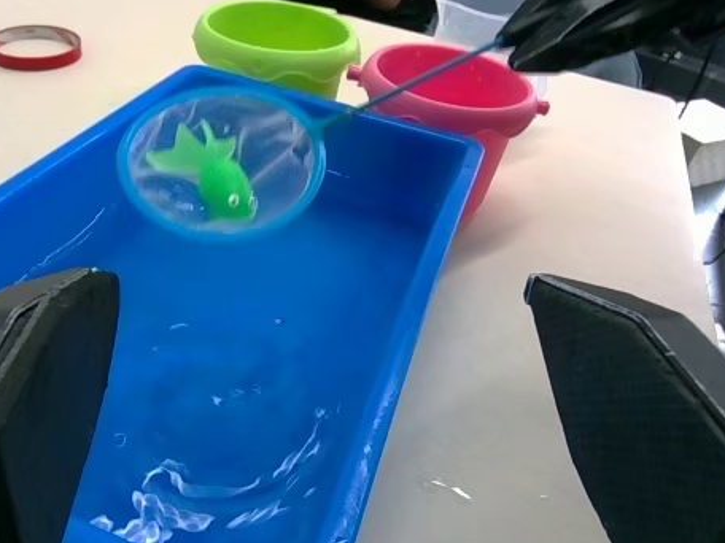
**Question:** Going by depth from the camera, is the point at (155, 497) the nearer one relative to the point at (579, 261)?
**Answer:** yep

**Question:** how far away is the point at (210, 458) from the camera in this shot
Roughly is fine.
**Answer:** 10 inches

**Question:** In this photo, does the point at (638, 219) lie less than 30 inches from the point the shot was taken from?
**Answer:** yep

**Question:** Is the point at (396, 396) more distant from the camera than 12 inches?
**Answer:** nope

